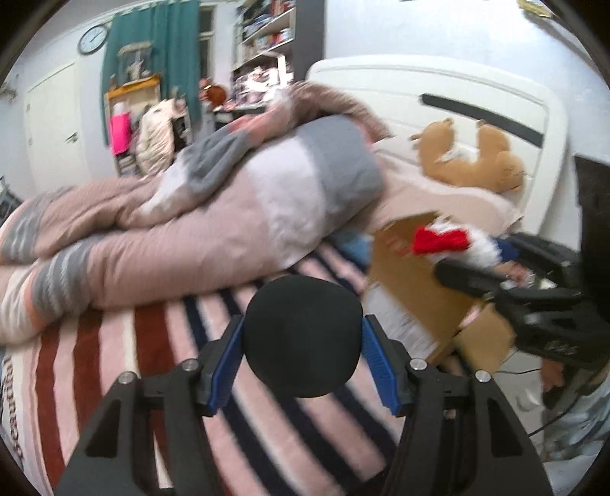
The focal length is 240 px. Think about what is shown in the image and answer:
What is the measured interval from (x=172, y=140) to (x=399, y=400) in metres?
2.049

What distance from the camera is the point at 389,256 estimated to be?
257 millimetres

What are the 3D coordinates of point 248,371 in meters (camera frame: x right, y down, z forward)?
(-0.079, 0.161, 0.298)

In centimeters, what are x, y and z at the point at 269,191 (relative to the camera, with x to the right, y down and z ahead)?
(-6.9, -13.5, 45.5)

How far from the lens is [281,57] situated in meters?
1.303

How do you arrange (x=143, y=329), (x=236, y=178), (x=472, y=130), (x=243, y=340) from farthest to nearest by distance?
(x=472, y=130), (x=236, y=178), (x=143, y=329), (x=243, y=340)

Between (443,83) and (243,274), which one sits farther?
(443,83)

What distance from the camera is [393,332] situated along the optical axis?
29.3 cm

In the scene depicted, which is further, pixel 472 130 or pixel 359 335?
pixel 472 130

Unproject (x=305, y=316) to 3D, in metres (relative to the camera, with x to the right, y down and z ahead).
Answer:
(0.001, 0.027, 0.108)

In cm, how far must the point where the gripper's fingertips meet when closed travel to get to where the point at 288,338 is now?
3.1

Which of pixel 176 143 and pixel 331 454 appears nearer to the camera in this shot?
pixel 331 454

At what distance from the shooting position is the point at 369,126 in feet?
2.110

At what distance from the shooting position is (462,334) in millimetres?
215

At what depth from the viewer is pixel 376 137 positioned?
26.38 inches

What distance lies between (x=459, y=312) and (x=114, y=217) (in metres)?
0.644

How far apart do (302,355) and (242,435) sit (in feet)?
0.744

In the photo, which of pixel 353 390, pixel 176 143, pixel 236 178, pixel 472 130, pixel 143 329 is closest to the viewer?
pixel 353 390

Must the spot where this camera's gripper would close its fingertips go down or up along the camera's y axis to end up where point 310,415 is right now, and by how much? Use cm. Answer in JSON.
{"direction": "down", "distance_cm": 16.5}

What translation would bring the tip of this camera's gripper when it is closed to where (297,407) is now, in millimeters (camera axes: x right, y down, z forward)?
(-9, 159, 128)

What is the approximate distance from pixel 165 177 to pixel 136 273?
15.22 inches

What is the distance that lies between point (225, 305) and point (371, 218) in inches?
16.03

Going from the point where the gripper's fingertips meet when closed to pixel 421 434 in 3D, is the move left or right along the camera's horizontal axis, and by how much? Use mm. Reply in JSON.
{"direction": "right", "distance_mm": 32}

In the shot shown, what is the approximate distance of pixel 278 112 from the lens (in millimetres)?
517

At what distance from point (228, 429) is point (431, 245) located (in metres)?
0.297

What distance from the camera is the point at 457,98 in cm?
57.8

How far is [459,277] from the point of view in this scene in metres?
0.115
